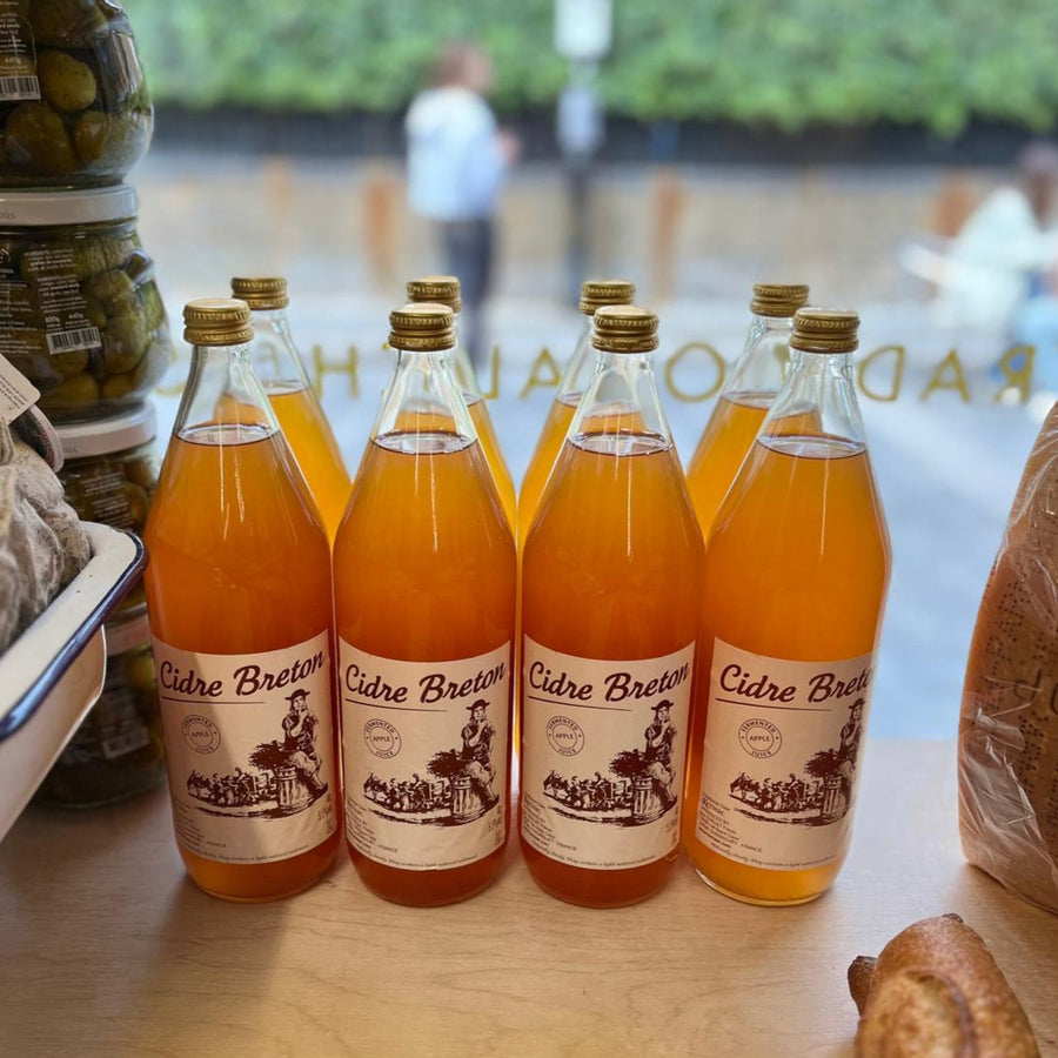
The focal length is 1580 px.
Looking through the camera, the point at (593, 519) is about 84.6 cm away.
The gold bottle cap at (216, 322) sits 79.6 cm from the camera.
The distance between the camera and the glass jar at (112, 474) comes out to 91.2 cm.
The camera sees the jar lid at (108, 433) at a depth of 90.2 cm.
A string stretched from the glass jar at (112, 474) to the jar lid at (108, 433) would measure 2.5 cm.
